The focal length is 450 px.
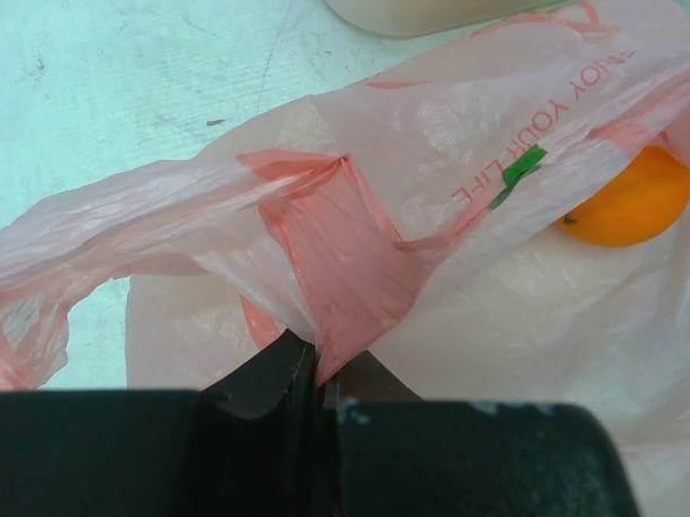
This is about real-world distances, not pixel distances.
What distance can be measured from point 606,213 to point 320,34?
0.214 metres

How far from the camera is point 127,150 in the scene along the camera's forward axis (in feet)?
0.965

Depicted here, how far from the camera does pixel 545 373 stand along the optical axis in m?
0.286

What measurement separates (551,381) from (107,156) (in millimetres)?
323

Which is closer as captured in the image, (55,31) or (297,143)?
(297,143)

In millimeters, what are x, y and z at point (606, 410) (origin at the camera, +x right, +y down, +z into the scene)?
(165, 96, 282)

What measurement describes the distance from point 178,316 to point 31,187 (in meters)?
0.138

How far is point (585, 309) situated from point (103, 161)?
0.330 meters

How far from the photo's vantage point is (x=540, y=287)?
292 mm

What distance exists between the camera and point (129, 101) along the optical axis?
29.7 cm

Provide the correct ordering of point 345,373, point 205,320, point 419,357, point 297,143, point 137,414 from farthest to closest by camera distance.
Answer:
point 419,357 > point 205,320 > point 297,143 > point 345,373 > point 137,414

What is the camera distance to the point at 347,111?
0.702 feet

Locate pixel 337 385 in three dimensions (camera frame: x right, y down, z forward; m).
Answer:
(-0.001, 0.023, 0.083)

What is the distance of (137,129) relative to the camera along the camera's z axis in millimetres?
296

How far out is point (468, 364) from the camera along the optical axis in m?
0.286

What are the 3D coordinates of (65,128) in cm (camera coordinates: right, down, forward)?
(-18.5, -8.6, 29.4)

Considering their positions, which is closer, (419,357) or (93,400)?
(93,400)

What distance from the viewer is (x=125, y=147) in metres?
0.294

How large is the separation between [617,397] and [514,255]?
11.0cm

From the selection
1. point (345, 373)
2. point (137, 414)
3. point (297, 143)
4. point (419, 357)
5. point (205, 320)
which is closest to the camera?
point (137, 414)

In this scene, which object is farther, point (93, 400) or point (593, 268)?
point (593, 268)

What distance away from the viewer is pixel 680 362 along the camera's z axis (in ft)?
0.930

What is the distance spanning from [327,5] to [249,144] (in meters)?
0.152
